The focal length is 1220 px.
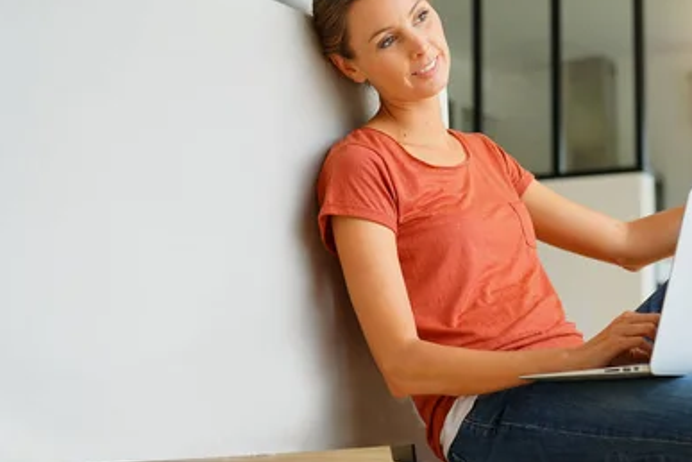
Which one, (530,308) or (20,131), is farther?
(530,308)

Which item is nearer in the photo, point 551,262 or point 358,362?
point 358,362

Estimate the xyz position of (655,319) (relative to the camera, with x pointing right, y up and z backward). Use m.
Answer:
(0.37, -0.11, -1.44)

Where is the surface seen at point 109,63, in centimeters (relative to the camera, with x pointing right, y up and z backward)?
(-29, 21, -153)

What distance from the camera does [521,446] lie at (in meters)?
1.58

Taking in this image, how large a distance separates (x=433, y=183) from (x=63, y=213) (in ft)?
1.81

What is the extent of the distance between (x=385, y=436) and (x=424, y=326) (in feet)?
1.04

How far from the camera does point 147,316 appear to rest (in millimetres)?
1551

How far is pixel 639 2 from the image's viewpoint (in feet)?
14.0

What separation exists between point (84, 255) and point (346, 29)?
567 millimetres

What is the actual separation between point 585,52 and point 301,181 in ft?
19.5

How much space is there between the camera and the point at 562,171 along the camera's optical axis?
14.9 feet

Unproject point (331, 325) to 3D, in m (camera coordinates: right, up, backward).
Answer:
(-0.02, -0.14, -1.83)

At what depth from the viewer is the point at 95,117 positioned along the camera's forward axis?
1502mm

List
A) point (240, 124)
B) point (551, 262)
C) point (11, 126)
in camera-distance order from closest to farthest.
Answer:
point (11, 126), point (240, 124), point (551, 262)

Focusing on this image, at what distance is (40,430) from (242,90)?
0.56m

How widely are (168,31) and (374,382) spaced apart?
65 cm

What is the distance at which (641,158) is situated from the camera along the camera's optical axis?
4227 millimetres

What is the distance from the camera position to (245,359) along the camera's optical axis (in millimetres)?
1689

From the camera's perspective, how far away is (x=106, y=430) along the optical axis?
58.9 inches

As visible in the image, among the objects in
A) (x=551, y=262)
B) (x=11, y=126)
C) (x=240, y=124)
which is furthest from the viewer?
(x=551, y=262)

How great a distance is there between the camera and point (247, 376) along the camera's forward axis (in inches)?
66.6

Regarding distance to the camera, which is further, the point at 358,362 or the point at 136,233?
the point at 358,362
